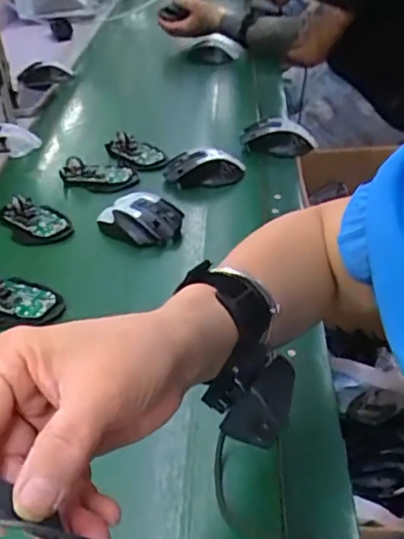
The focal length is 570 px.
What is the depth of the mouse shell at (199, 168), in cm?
79.3
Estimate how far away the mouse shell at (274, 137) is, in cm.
85.5
